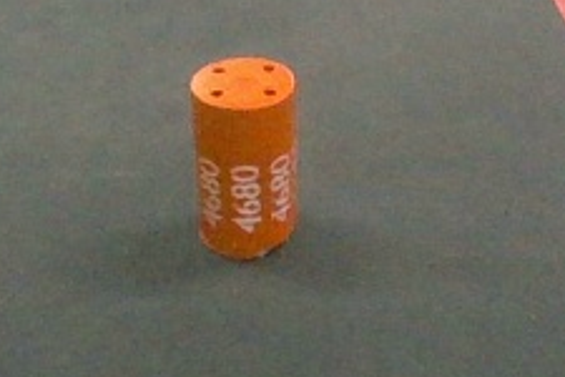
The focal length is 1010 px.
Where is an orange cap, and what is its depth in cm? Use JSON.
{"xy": [244, 159], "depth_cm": 41.6}
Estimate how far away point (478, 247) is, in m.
0.45
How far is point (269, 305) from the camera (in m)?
0.42
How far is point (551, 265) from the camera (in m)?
0.45
